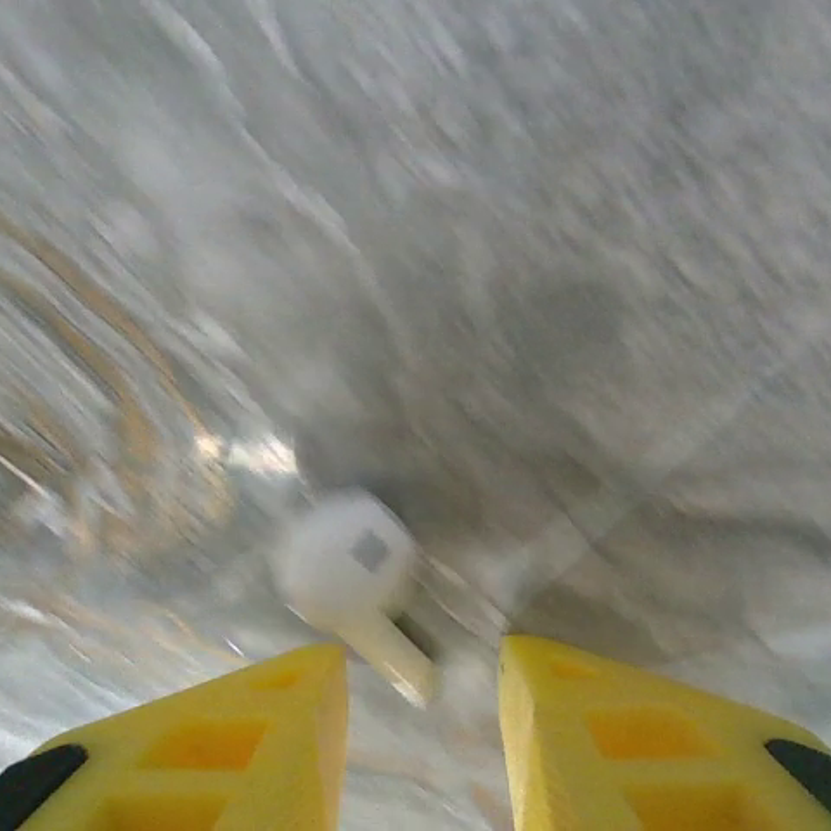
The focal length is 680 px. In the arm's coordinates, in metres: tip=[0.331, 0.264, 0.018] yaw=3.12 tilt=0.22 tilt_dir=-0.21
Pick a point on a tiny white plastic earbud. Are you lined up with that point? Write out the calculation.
Tiny white plastic earbud: at (343, 558)
Spot straight below the gripper: (428, 664)
Offset right in the image ~ -0.010 m
Offset up in the image ~ 0.019 m
Image right, in the arm's axes = (cos(yaw), sin(yaw)) = (cos(3.12), sin(3.12)) = (-1.000, 0.022)
Image up, in the arm's axes = (-sin(yaw), cos(yaw)) = (-0.022, -1.000)
Move = offset right * image right + offset up * image up = -0.010 * (-1.000, 0.022) + 0.019 * (-0.022, -1.000) = (0.010, -0.019) m
New position = tip + move = (0.331, 0.264) + (0.010, -0.019) = (0.341, 0.245) m
Length of the move = sqrt(0.010**2 + (-0.019)**2) = 0.021 m
Lined up (within 0.02 m)? 0.021 >= 0.02, so no
